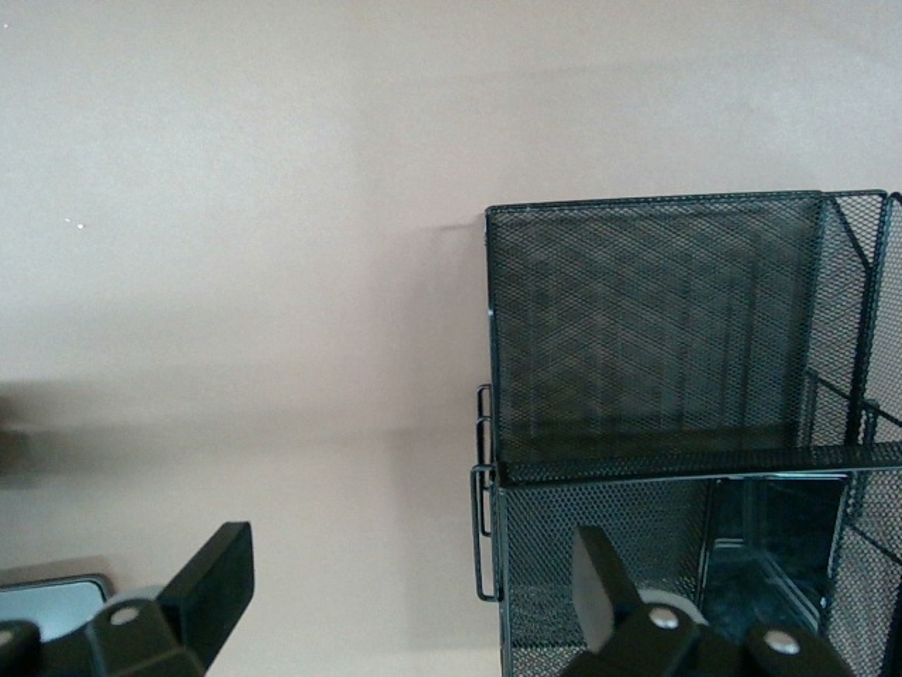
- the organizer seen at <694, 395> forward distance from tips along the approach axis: 25.8 cm.
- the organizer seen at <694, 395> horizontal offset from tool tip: 20.0 cm right.
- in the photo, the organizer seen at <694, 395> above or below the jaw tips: Above.
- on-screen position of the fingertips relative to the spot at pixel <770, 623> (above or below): Above.
